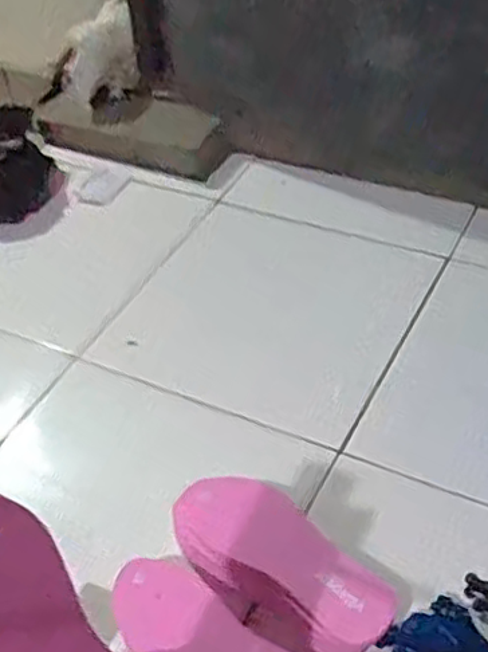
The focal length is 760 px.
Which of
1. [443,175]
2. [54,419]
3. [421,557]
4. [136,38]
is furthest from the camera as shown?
[136,38]

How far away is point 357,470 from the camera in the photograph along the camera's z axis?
846 millimetres

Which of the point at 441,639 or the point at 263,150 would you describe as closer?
the point at 441,639

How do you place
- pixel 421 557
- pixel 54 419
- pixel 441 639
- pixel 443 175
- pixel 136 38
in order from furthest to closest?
1. pixel 136 38
2. pixel 443 175
3. pixel 54 419
4. pixel 421 557
5. pixel 441 639

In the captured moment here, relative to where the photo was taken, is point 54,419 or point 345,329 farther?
point 345,329

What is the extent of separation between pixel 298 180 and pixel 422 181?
20.0 centimetres

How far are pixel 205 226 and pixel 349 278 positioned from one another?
0.796ft

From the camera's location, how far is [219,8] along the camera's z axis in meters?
1.153

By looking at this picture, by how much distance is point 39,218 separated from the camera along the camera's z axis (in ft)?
4.189

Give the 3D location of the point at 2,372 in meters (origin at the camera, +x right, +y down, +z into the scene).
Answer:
(-0.348, 0.068, 1.092)

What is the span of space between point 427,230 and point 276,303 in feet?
0.851

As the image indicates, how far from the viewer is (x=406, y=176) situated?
121.8cm

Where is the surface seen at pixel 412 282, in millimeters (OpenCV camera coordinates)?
(254, -64, 1151)

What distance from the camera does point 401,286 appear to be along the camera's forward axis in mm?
1161

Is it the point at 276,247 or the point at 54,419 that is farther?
the point at 276,247

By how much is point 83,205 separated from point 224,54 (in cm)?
33.0

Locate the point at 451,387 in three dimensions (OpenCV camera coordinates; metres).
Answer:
(0.339, 0.100, 1.229)

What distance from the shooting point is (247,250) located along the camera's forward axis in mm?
1200

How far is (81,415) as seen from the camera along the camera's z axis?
107.2 cm

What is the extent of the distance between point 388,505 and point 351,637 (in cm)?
18.4

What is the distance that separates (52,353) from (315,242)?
1.435 feet

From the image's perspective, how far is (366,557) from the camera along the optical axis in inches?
30.37

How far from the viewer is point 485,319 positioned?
3.773 ft
